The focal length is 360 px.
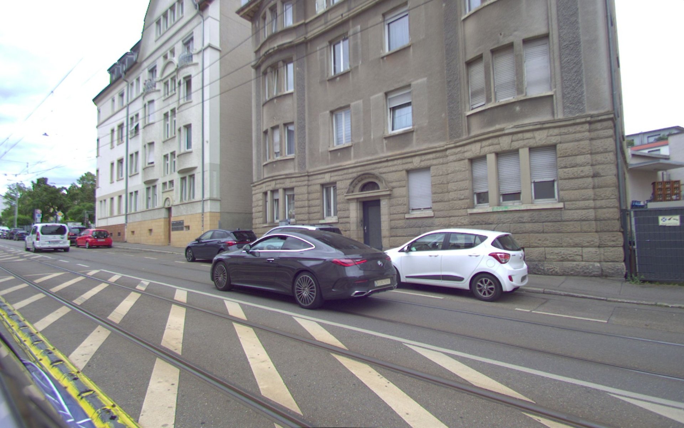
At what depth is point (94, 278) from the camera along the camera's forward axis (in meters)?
11.0

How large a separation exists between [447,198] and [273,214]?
9.23 metres

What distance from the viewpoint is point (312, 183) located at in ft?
55.2

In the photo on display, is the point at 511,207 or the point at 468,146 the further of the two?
the point at 468,146

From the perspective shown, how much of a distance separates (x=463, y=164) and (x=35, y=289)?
12.7m

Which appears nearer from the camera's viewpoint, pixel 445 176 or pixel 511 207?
pixel 511 207

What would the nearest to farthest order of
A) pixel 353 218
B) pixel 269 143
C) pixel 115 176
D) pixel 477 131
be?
pixel 477 131, pixel 353 218, pixel 269 143, pixel 115 176

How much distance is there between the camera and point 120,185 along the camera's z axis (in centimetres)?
3290

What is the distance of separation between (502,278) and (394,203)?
6966mm

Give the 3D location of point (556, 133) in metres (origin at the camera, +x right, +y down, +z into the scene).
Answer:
(6.23, -2.17, 10.06)

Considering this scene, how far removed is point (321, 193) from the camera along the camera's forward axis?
16626 mm

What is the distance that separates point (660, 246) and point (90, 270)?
17.8m

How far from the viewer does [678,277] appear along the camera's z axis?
8.71 m

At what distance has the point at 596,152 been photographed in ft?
31.7

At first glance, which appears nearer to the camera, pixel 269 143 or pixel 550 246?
pixel 550 246

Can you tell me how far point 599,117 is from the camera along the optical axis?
31.5 ft

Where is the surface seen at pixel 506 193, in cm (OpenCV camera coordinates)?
(519, -57, 1088)

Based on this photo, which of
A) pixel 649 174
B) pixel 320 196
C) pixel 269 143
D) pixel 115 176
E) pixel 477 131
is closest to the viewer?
pixel 477 131

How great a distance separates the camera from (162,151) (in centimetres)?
2713

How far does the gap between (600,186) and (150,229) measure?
28348 mm

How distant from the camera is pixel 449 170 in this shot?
12.3 meters

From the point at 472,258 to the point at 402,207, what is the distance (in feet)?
20.3

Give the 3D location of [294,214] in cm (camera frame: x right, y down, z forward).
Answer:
(-210, 8, 1756)
